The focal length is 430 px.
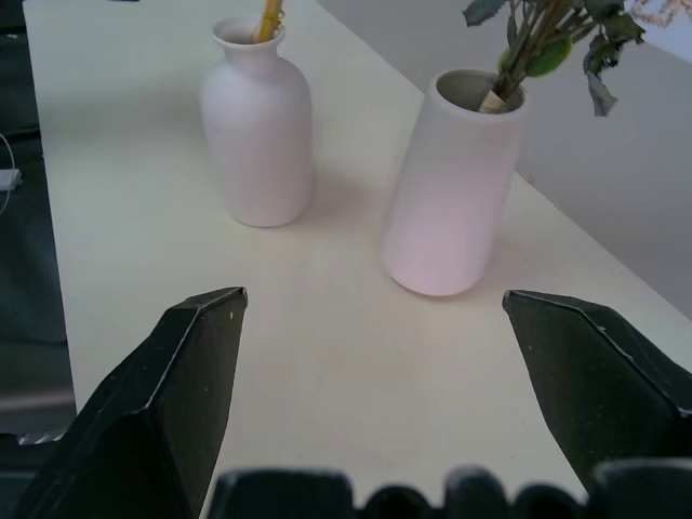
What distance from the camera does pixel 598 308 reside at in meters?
0.07

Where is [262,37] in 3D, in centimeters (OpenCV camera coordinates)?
(-5.0, -14.1, 26.9)

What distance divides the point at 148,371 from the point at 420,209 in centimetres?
22.3

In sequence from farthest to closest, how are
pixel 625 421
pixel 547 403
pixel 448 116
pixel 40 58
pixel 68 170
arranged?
pixel 40 58, pixel 68 170, pixel 448 116, pixel 547 403, pixel 625 421

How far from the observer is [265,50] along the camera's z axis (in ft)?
0.83

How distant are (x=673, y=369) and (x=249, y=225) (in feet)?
1.01

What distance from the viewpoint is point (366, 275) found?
0.32 m

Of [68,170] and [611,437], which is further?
[68,170]

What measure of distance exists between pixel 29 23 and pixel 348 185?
1.683ft

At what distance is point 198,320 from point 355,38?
0.61 metres

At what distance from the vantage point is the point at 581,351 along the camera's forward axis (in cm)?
7.5

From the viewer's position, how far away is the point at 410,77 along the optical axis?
1.787 ft

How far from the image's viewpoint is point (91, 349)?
0.26m

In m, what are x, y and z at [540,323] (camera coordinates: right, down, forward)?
(0.042, 0.013, 0.088)

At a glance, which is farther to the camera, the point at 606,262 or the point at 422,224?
the point at 606,262

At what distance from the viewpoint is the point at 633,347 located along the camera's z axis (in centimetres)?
6.7

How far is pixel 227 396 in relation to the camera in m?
0.09

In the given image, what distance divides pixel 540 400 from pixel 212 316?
0.07 m

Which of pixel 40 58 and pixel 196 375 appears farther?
pixel 40 58

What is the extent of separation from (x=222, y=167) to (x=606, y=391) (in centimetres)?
28.7

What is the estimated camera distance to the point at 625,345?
6.7cm

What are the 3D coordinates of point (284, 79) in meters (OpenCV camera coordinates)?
(-0.035, -0.114, 0.269)

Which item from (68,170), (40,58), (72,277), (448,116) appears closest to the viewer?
(448,116)
